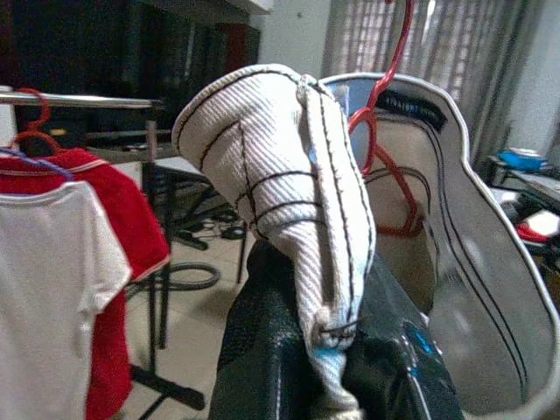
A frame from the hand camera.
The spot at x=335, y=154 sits 68 millimetres from the camera.
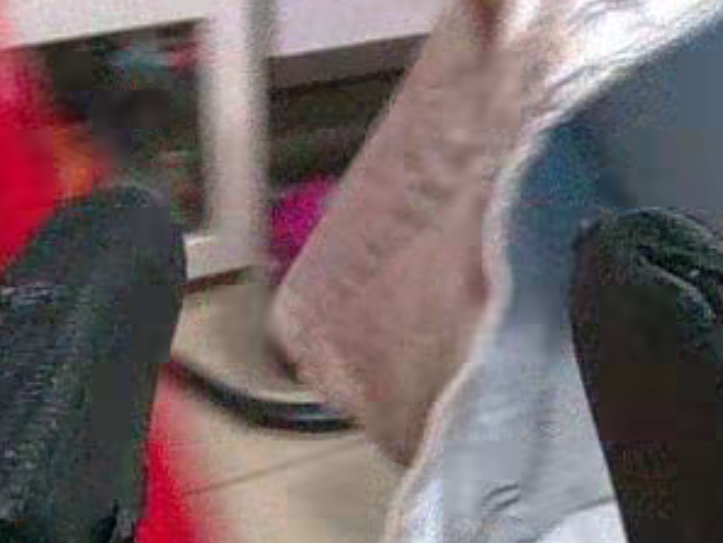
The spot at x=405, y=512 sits 256 millimetres from the camera.
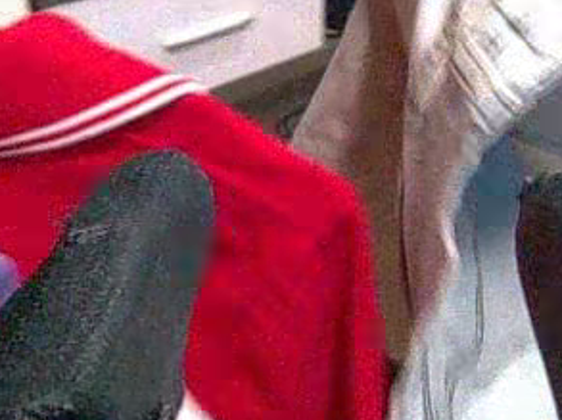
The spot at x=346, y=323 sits 263 millimetres from the camera.
